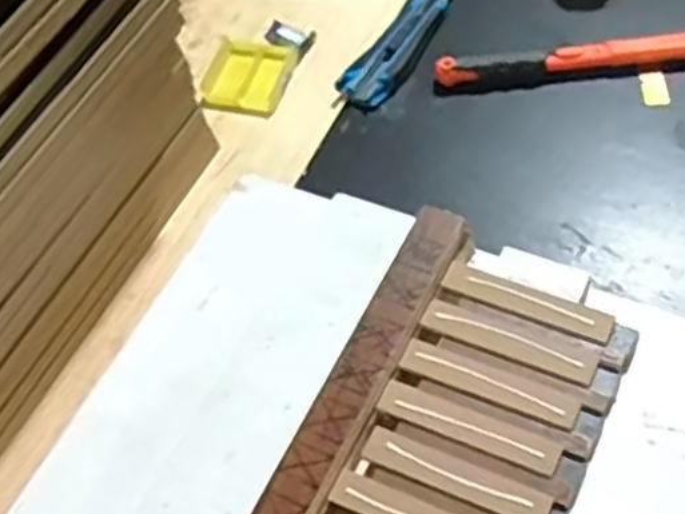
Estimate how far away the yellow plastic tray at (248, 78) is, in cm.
72.5
